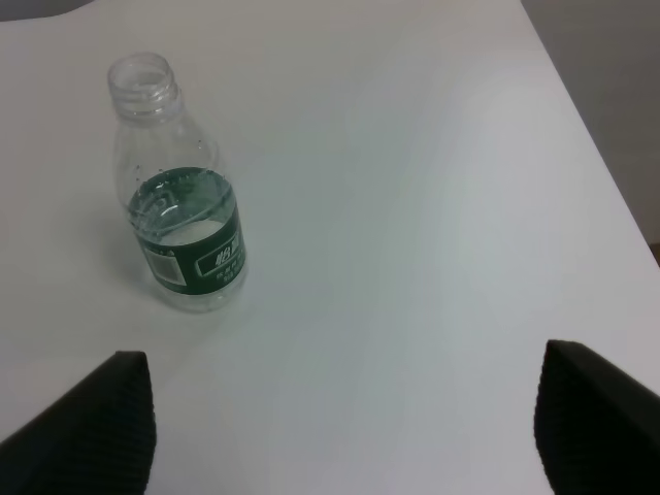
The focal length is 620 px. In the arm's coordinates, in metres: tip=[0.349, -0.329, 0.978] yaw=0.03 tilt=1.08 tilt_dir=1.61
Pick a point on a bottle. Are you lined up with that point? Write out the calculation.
Bottle: at (183, 221)
Where the gripper would land if lowered straight down: below the picture
Error right in the picture ≈ -0.081 m
Error up in the picture ≈ 0.169 m
Picture right, in the arm's axes = (cos(yaw), sin(yaw)) = (cos(0.03), sin(0.03)) = (1.000, 0.030)
Picture up, in the arm's axes = (-sin(yaw), cos(yaw)) = (-0.030, 1.000)
Move = error right × picture right + error up × picture up = -0.081 × (1.000, 0.030) + 0.169 × (-0.030, 1.000) = (-0.086, 0.167) m
Goal = tip + move = (0.349, -0.329) + (-0.086, 0.167) = (0.263, -0.162) m
Length of the move = √((-0.086)² + 0.167²) = 0.188 m
Lined up (within 0.02 m)? 0.188 ≥ 0.02, so no
